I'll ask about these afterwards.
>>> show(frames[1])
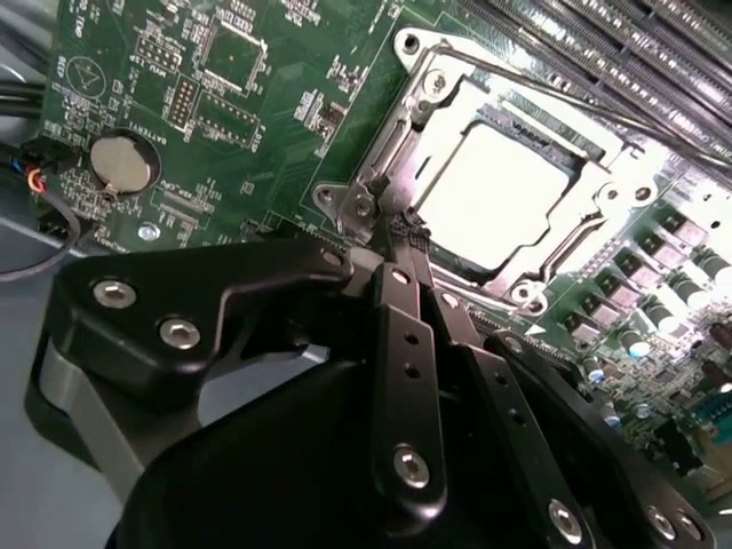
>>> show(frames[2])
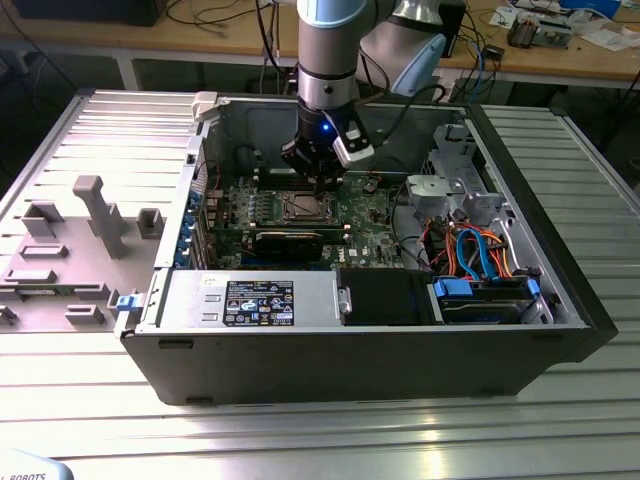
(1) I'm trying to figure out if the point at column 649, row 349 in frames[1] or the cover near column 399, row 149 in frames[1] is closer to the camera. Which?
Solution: cover near column 399, row 149 in frames[1]
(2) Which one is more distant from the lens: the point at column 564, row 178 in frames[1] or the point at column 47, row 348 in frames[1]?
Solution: point at column 564, row 178 in frames[1]
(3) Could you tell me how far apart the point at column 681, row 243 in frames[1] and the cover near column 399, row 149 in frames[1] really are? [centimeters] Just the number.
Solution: 10.6
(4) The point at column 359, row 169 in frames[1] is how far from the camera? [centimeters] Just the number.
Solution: 15.0
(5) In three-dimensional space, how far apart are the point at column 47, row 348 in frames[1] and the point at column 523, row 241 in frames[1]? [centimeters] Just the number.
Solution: 14.0
